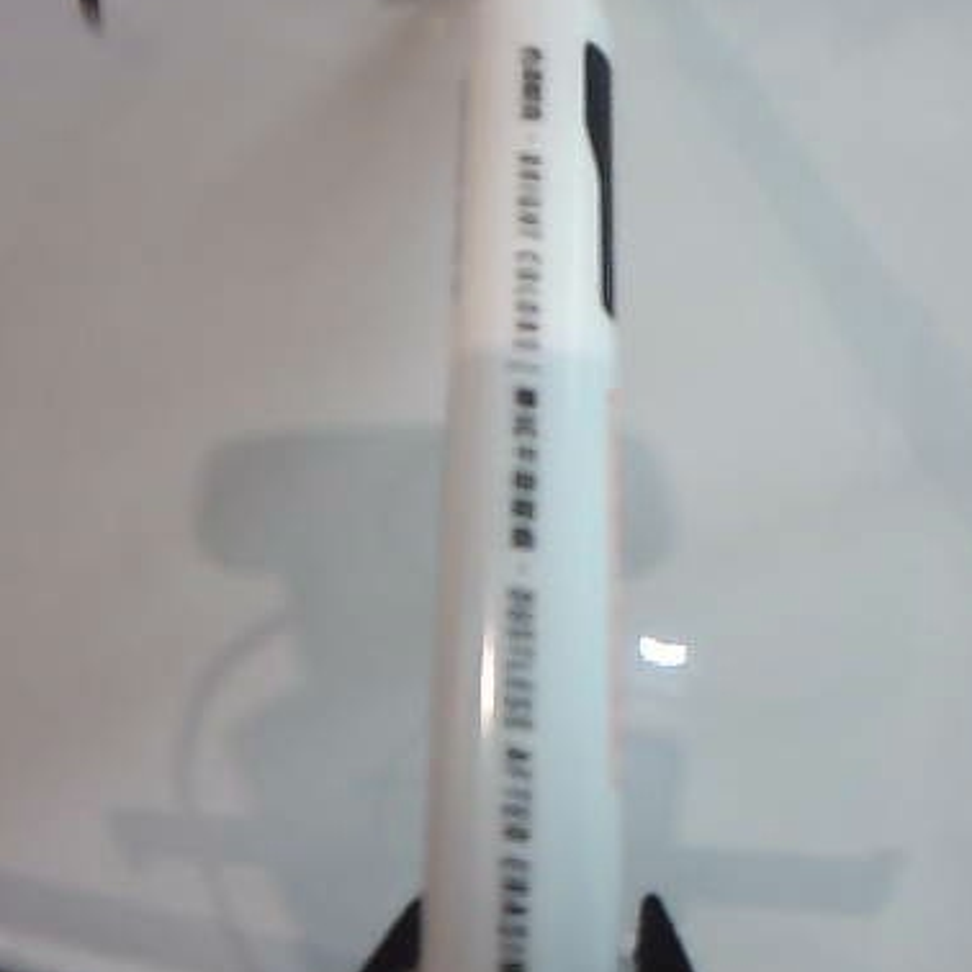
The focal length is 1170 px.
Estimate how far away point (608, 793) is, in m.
0.09
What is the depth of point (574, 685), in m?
0.09
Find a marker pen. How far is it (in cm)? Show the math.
Location: (525, 500)
Opposite edges: (446, 471), (615, 471)
Apparent size = 615 - 446 = 169 px
Real size ≈ 1.4 cm
Depth = focal length × real size / apparent size = 1170 × 1.4 / 169 = 9.7 cm
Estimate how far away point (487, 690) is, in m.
0.09
